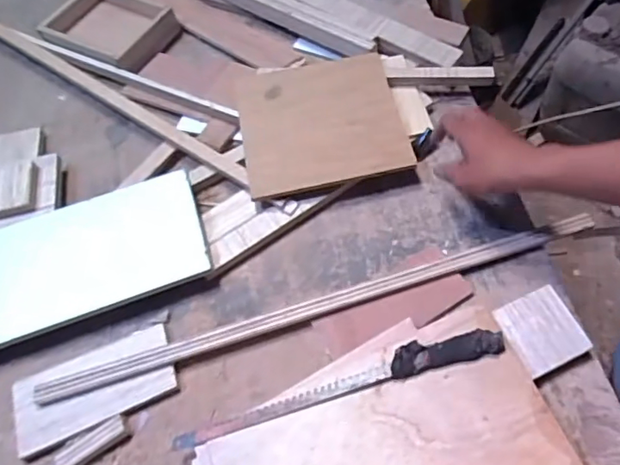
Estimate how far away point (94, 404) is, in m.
0.55
